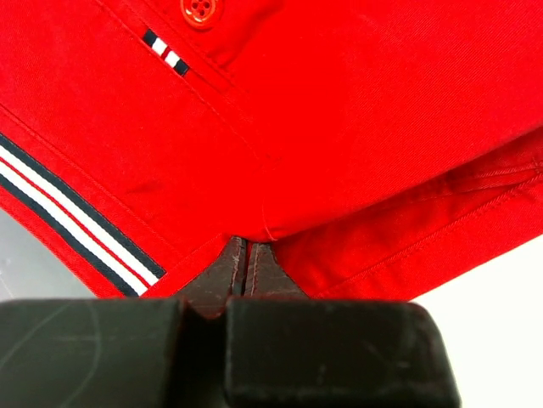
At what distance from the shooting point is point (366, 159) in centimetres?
12.1

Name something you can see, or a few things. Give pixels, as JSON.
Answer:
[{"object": "striped band", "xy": [76, 225]}, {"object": "red button", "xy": [198, 8]}]

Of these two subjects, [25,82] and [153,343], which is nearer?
[153,343]

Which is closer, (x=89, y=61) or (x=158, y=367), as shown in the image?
(x=158, y=367)

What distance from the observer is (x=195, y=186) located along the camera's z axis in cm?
14.5

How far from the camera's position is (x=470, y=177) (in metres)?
0.126

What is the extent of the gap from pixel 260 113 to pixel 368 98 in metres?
0.044

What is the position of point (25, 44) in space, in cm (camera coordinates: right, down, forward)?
(-10.9, -7.3, 14.9)

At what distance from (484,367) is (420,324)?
0.142m

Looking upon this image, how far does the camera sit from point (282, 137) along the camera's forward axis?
0.453ft

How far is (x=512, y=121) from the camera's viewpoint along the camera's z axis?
0.106m

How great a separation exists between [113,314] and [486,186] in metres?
0.136

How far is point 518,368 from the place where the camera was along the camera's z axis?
0.135 metres

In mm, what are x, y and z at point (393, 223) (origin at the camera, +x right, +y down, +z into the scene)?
(51, 7, 133)

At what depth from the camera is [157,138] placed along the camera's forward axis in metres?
0.145

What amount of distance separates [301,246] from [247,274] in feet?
0.150

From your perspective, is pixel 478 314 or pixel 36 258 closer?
pixel 478 314

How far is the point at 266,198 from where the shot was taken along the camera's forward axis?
13.7 cm
